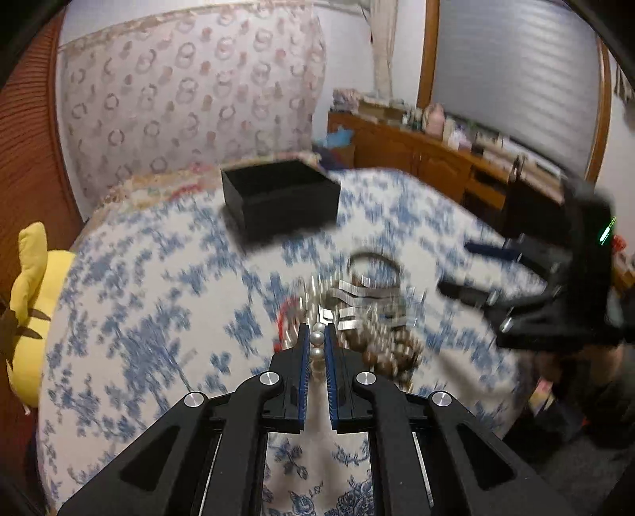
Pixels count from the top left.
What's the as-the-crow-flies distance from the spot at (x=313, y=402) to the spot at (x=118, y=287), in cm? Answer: 24.2 cm
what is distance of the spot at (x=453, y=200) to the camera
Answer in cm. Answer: 126.3 cm
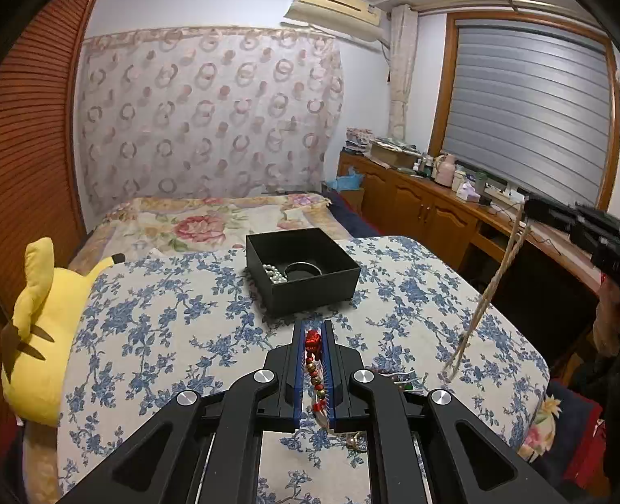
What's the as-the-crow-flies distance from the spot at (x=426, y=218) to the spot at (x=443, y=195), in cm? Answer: 19.7 cm
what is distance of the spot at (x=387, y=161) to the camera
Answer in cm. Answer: 180.5 cm
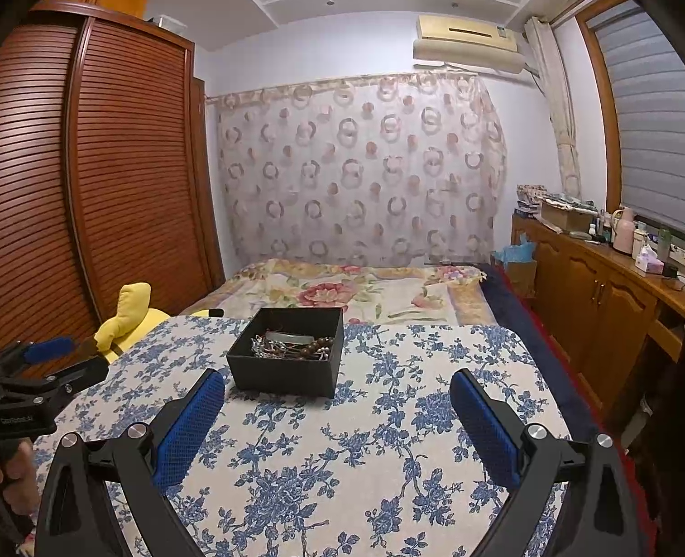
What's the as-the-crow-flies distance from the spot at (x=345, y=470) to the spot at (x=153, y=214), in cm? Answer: 119.0 cm
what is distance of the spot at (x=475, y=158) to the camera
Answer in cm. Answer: 180.0 cm
